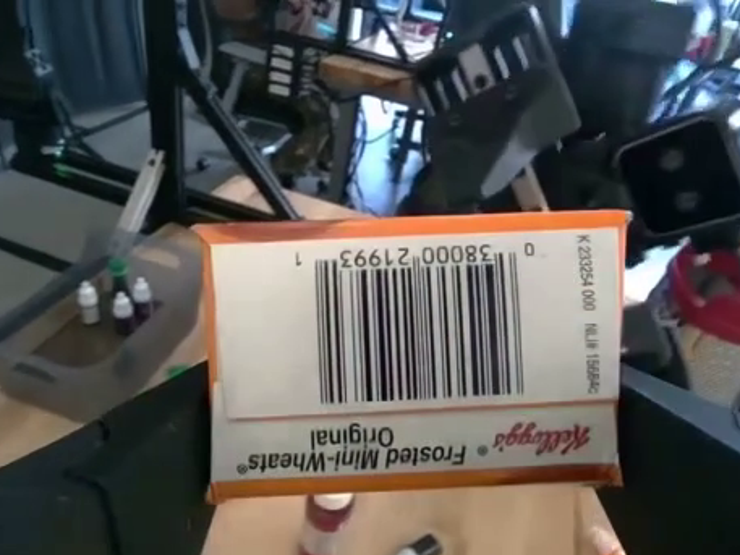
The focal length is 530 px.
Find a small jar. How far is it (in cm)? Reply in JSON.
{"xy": [327, 508], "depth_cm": 35.6}
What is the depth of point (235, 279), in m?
0.080
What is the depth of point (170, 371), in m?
0.518
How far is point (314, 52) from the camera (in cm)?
174.0
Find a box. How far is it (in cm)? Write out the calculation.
Location: (415, 334)
Opposite edges: (210, 363), (619, 346)
Size in pixels = √((619 - 210)² + (363 - 346)²) = 409 px
Physical size ≈ 6.4 cm
Distance from the camera = focal length · physical size / size in pixels = 530 · 6.4 / 409 = 8.3 cm
